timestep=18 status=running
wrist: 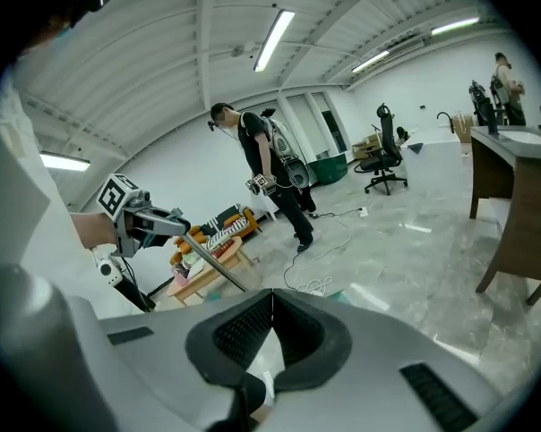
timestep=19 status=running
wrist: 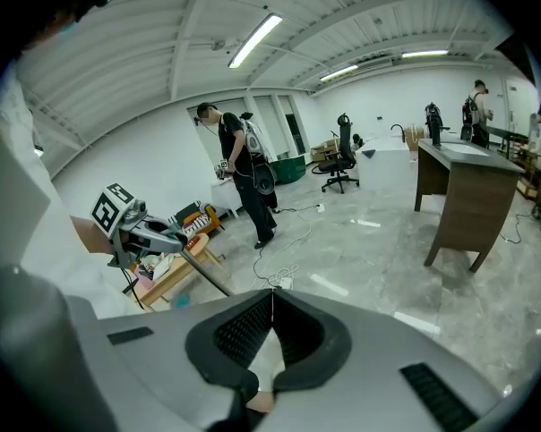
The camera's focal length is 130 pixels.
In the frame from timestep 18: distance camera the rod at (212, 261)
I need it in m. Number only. 0.28
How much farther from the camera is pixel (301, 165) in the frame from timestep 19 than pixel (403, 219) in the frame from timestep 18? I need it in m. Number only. 2.44
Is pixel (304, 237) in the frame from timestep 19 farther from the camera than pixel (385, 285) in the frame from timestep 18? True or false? true
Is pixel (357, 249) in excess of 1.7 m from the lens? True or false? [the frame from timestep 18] false
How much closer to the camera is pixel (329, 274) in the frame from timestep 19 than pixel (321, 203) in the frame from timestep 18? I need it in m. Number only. 1.39
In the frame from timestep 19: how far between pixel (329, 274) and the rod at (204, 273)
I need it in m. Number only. 0.95
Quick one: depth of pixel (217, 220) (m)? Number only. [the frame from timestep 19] 2.26
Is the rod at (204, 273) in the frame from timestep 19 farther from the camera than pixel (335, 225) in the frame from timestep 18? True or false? false
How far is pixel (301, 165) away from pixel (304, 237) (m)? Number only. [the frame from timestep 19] 2.59
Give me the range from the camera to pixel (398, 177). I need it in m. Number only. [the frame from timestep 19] 1.34
